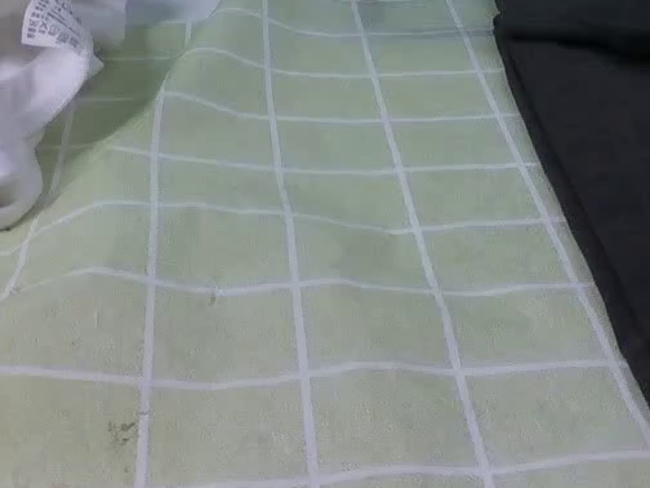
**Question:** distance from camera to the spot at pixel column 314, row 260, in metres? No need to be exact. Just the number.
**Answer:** 0.40

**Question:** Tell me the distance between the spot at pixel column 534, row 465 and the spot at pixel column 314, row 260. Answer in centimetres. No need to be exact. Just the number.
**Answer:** 11

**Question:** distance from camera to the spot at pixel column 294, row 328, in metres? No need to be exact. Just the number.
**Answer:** 0.37

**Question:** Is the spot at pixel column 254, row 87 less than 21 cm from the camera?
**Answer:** No.

